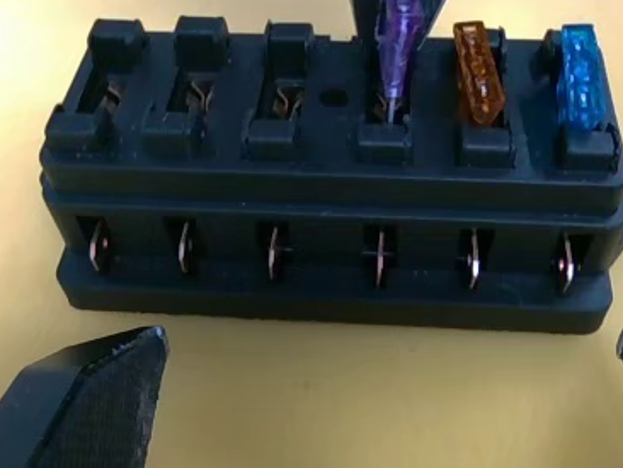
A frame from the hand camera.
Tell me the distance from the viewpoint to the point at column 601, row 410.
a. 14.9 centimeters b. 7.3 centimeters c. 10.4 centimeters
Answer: c
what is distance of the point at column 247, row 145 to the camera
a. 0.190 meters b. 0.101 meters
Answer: b
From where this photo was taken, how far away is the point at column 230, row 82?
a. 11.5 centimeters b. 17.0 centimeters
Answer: a
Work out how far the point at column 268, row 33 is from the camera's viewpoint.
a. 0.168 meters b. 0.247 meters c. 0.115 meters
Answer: c
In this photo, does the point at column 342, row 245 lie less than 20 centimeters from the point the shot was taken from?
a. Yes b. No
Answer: a
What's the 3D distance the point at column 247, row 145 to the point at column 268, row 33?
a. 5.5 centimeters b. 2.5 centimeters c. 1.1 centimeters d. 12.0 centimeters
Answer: b
